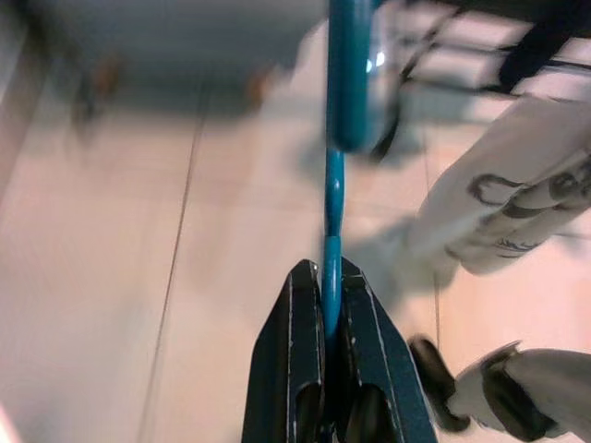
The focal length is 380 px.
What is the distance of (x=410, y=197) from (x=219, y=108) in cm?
48.7

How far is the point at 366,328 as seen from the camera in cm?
7.3

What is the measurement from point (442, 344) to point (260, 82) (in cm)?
71.0

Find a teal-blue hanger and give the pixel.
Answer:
[332,184]

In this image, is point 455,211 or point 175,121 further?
point 175,121

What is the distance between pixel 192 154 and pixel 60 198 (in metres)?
0.285

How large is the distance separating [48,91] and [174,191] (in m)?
0.352

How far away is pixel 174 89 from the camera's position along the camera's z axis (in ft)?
2.786

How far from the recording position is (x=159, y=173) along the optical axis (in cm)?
80.0

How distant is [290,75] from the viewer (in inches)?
33.33

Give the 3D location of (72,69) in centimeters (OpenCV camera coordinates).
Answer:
(-50.1, -33.3, 83.1)

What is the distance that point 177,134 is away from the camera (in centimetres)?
82.5

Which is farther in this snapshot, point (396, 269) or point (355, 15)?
point (396, 269)

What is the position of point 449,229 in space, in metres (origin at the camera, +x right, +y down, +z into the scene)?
(0.249, 0.017, 0.614)

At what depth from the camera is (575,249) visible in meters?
0.979

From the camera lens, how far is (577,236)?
3.268 ft

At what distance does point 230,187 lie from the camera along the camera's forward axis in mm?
812

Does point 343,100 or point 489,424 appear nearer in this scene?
point 343,100
